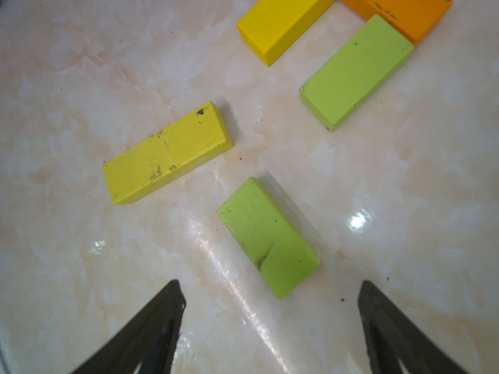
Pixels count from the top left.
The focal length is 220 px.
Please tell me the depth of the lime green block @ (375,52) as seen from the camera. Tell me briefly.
Close to 0.123 m.

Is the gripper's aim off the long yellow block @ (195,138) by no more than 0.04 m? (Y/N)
N.

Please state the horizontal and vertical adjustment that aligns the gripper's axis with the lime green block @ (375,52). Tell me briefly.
Go 0.057 m to the right and 0.092 m up.

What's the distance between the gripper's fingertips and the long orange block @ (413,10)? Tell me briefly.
That's about 0.162 m.

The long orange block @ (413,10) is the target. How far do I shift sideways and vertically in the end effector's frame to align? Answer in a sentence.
Move the gripper 0.078 m to the right and 0.112 m up.

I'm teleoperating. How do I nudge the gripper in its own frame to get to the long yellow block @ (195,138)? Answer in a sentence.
The gripper should go 0.052 m to the left, 0.046 m up and 0.071 m forward.

